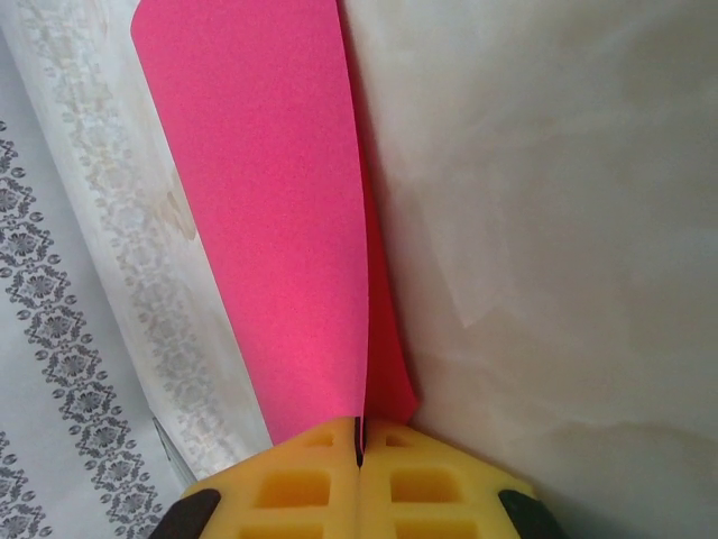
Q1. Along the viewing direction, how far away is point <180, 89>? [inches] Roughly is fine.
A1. 5 in

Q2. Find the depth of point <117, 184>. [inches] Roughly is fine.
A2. 10 in

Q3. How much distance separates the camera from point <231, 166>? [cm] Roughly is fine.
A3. 11 cm

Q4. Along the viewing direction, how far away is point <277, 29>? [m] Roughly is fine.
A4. 0.08 m

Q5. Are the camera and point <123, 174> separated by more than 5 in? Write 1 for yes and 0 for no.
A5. 1

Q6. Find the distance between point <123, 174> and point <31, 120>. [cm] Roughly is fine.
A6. 48 cm

